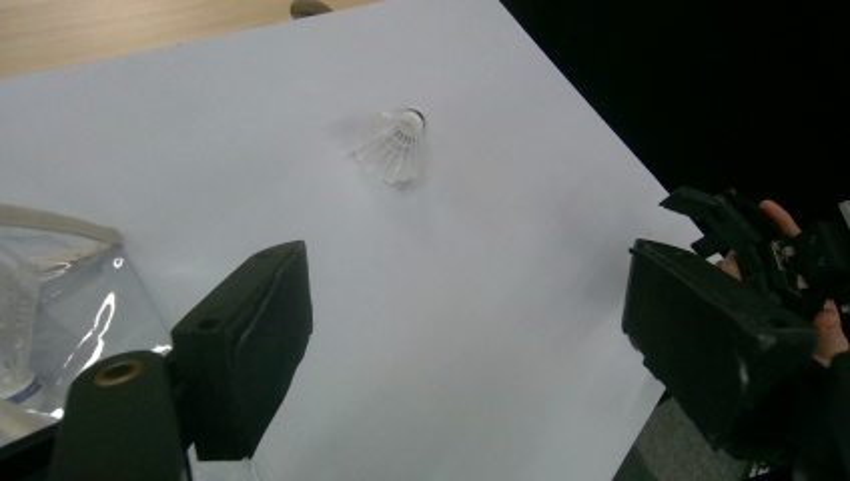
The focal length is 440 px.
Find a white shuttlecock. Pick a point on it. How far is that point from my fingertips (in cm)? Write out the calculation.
Where the fingertips would meet: pixel (462, 269), depth ≈ 11.4 cm
White shuttlecock: pixel (387, 155), depth ≈ 39.5 cm
Forward = object depth - fingertip depth = 39.5 - 11.4 = 28.1 cm
Right of the fingertips ≈ -4.4 cm
Down from the fingertips ≈ -8.5 cm
Total distance = √(forward² + right² + down²) = √(28.1² + (-4.4)² + (-8.5)²) = 29.7 cm
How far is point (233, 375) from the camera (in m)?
0.066
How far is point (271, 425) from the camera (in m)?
0.271
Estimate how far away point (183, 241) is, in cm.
29.5
